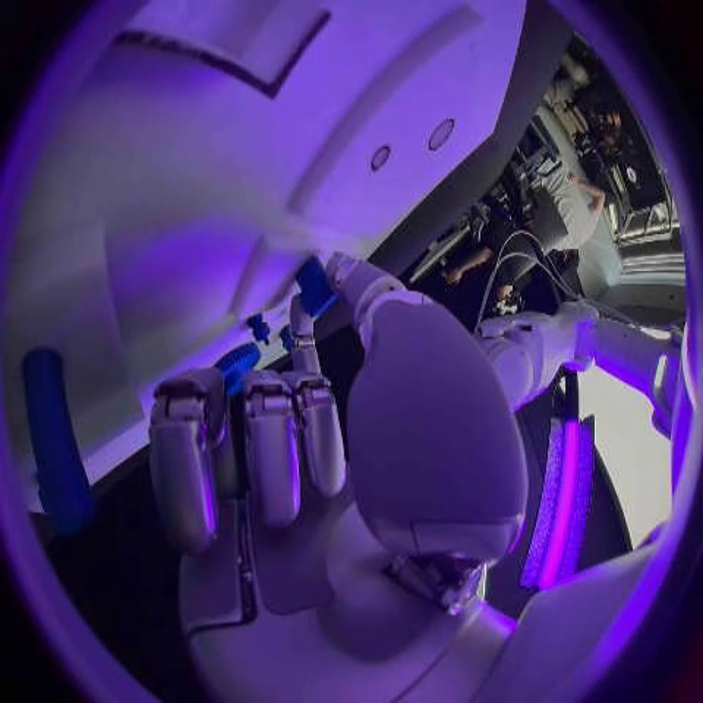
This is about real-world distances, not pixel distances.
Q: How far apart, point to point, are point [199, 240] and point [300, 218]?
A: 2.0 inches.
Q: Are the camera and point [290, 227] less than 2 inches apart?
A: No.
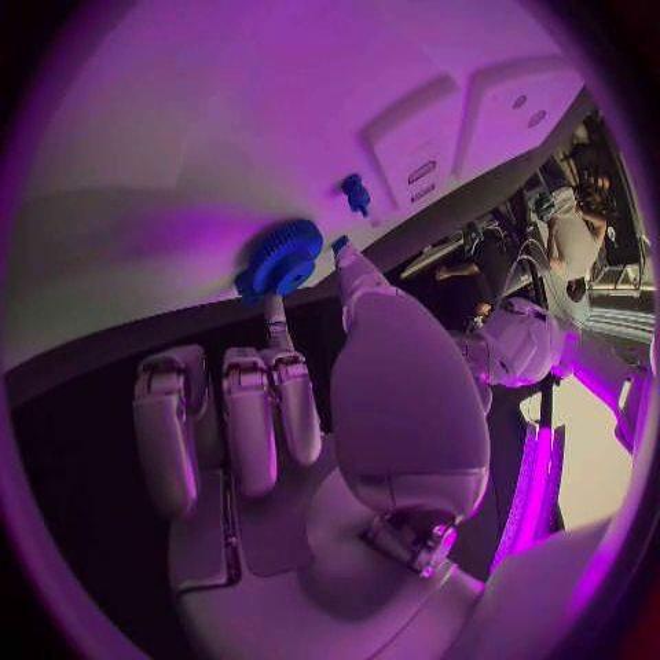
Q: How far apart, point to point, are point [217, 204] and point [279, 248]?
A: 1.9 inches.
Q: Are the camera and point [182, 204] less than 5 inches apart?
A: Yes.
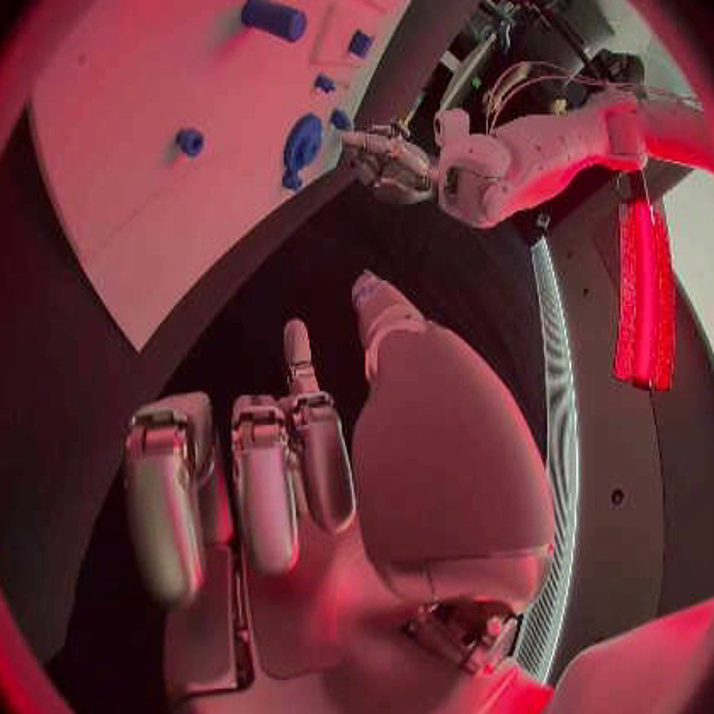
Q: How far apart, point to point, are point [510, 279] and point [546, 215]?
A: 56.9 inches.
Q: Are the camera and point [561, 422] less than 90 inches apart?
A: Yes.
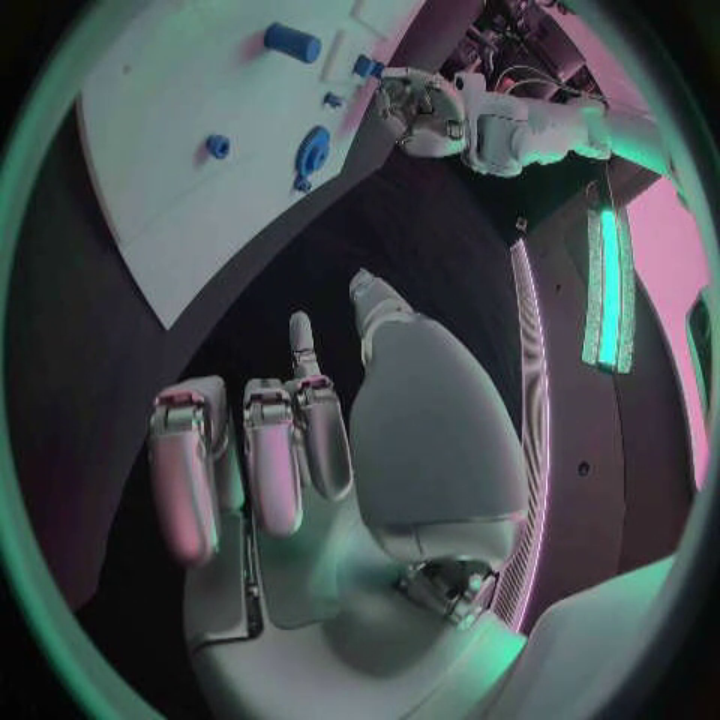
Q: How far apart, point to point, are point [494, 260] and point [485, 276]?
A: 16.3 inches.
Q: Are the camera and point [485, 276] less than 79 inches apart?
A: Yes.
